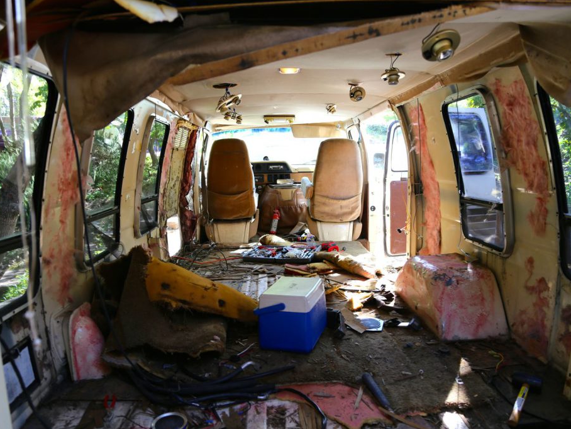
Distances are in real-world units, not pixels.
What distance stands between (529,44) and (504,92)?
0.82 meters

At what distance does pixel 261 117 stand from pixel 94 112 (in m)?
5.86

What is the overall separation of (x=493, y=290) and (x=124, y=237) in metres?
3.79

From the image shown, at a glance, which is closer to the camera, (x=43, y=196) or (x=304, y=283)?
(x=43, y=196)

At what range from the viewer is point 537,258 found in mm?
3168

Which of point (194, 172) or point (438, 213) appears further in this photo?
point (194, 172)

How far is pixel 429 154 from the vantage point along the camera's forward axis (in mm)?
4836

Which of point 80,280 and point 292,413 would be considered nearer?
point 292,413

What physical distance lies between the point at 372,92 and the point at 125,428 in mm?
4510

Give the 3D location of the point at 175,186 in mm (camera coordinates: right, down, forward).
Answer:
(-1818, -459, 6593)

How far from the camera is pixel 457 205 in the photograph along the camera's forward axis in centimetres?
437

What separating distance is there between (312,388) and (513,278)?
6.61 feet

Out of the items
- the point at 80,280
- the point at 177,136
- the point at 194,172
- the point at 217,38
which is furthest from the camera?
the point at 194,172

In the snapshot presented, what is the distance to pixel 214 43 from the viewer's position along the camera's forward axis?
180cm

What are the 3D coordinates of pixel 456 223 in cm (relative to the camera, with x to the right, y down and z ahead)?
(190, 10, 443)

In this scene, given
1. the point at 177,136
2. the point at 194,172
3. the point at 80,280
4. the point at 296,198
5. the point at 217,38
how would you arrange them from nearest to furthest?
the point at 217,38
the point at 80,280
the point at 177,136
the point at 194,172
the point at 296,198

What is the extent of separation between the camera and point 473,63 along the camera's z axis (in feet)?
11.1

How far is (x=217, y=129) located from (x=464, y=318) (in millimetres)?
6613

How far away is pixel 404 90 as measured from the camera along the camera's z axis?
488cm

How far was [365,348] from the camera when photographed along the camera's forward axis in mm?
3369

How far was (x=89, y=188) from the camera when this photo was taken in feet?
11.6

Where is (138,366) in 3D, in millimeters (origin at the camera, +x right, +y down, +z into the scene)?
(-1068, 1102, 2882)

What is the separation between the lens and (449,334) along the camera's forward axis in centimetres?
345
